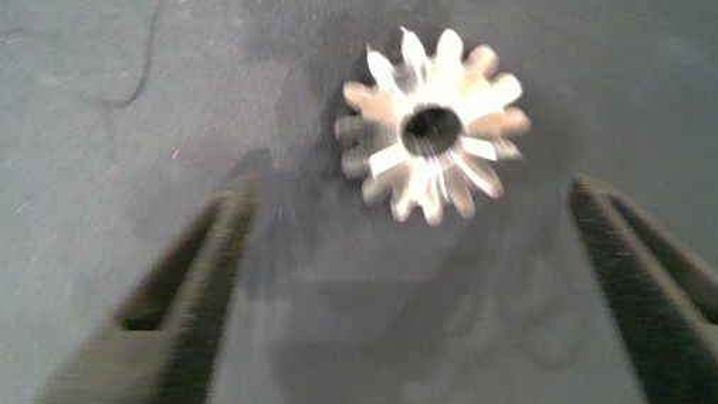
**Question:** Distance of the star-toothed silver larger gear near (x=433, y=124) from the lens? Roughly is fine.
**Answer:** Close to 5 in.

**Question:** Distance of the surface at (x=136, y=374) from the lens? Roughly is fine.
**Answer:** Close to 3 in.

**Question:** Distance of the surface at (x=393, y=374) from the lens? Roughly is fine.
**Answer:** Close to 7 in.

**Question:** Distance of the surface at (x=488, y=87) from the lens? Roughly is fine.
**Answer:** Close to 4 in.

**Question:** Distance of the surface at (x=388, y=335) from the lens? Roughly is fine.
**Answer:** Close to 7 in.

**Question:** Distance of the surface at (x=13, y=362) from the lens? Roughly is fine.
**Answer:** Close to 7 in.

